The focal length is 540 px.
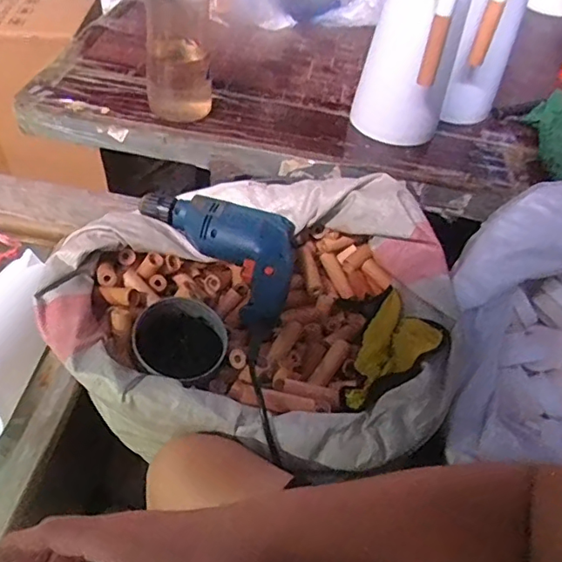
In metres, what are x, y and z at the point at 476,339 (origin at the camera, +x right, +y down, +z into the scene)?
(0.241, 0.073, 0.674)

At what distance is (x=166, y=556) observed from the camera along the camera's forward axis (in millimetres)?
285

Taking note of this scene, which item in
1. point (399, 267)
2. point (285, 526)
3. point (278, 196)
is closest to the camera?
point (285, 526)

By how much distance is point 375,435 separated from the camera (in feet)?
1.813

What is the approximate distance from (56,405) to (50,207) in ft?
1.364

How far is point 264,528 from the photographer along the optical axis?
0.317 meters

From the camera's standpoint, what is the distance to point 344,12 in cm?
121.7

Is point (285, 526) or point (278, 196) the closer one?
point (285, 526)

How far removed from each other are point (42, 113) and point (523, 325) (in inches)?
29.87

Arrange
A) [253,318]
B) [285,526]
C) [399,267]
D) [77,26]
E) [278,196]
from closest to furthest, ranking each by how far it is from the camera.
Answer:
[285,526]
[253,318]
[399,267]
[278,196]
[77,26]

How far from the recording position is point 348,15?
1217 mm

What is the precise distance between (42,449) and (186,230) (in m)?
0.327

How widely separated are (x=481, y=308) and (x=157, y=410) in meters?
0.411

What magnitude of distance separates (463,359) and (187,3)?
576mm

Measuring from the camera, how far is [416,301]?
66.4cm

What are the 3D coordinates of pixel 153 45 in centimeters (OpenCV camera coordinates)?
(-17.1, -31.4, 74.2)

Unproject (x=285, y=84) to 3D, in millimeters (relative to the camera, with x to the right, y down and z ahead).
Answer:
(6, -329, 940)

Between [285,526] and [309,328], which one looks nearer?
[285,526]

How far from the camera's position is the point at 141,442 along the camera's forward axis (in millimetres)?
596

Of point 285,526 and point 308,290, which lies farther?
point 308,290

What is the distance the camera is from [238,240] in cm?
70.3

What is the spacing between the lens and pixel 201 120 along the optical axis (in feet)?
2.676

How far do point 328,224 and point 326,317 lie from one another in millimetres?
134
